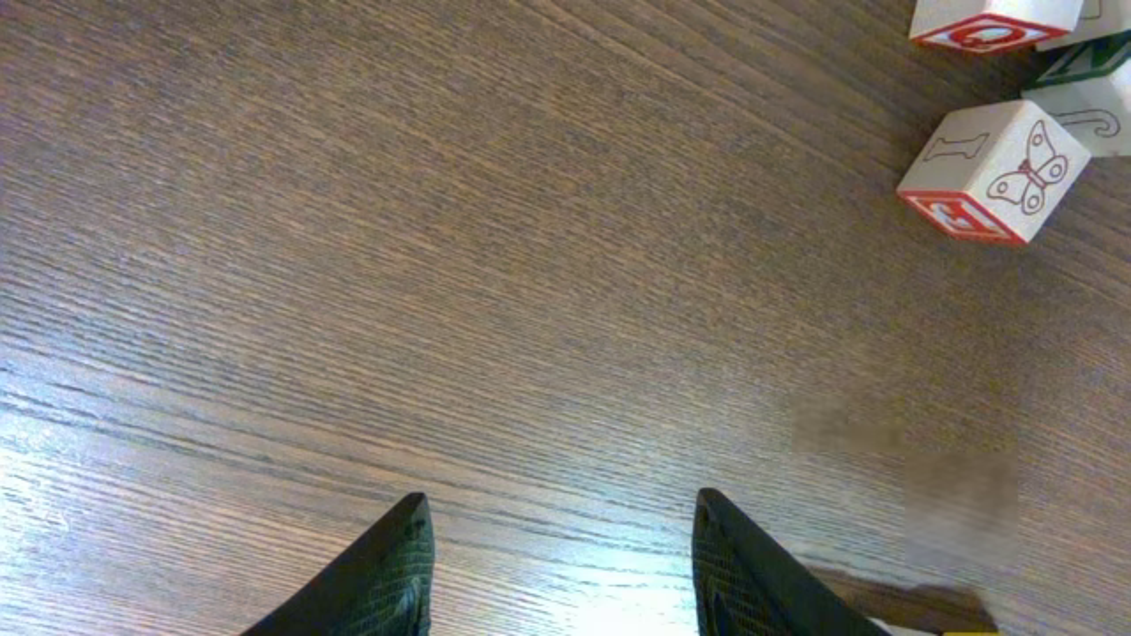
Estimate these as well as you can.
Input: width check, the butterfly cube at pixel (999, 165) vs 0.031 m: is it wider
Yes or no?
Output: yes
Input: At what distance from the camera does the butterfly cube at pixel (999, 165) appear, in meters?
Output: Depth: 0.163 m.
